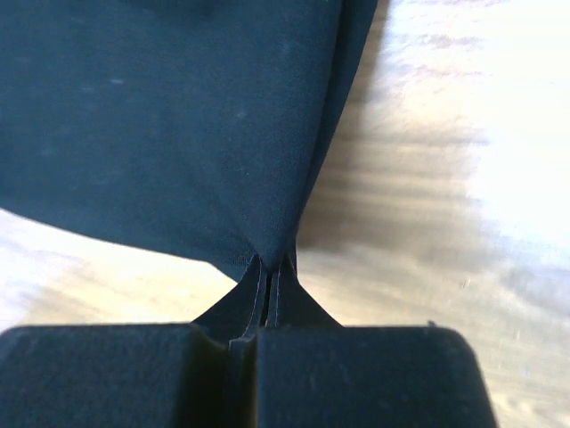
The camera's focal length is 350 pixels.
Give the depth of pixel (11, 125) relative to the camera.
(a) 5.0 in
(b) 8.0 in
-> b
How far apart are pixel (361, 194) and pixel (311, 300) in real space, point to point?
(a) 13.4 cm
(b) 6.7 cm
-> b
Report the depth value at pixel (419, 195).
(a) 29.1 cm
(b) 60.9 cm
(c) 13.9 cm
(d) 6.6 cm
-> c
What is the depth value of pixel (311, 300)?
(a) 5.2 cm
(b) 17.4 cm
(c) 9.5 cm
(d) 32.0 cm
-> c
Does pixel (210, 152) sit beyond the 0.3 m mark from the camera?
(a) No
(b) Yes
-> a
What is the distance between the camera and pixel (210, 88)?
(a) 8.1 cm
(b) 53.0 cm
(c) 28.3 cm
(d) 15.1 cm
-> d
